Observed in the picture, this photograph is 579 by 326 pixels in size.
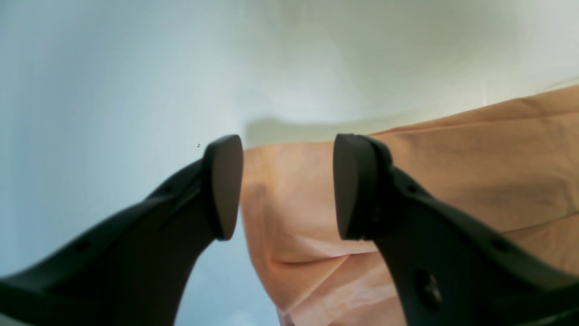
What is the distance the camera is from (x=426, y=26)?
17.4 centimetres

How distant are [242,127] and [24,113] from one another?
19.9 cm

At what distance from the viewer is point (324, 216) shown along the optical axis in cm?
17.1

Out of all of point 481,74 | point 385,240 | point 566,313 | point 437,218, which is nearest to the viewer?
point 566,313

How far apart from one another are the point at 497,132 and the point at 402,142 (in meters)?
0.06

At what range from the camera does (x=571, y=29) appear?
0.529ft

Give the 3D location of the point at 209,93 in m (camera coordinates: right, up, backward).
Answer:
(-0.066, 0.056, -0.191)

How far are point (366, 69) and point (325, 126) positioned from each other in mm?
51

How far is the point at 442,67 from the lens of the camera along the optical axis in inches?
6.71

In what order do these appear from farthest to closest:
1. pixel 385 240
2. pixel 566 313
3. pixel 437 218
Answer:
pixel 385 240, pixel 437 218, pixel 566 313

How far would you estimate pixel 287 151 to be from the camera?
0.18 metres

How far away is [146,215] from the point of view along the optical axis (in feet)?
0.21

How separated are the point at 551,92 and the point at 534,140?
0.04 metres

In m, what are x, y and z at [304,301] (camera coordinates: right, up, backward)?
(0.007, -0.092, -0.166)

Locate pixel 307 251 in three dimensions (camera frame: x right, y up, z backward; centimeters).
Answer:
(0.9, -6.0, -17.0)

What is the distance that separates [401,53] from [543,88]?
9.5 cm

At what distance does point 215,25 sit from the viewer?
0.641ft

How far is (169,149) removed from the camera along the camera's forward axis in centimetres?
19.2

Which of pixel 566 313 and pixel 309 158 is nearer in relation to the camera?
pixel 566 313

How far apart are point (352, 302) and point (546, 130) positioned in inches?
6.69

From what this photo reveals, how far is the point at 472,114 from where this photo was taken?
164 mm

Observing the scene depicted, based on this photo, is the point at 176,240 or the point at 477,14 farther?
the point at 477,14
